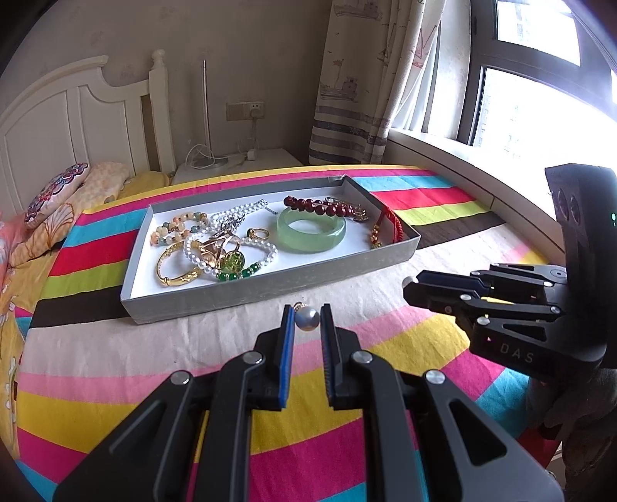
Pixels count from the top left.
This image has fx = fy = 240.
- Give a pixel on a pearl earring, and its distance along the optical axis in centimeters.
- (307, 318), 12 cm
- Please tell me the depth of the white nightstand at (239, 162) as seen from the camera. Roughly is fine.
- Roughly 91 cm from the viewpoint.
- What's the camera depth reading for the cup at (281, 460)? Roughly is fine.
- I can't spot any cup.
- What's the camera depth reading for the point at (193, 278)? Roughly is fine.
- Its depth is about 20 cm.
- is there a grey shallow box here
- Yes.
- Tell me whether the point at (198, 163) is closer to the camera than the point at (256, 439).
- No.
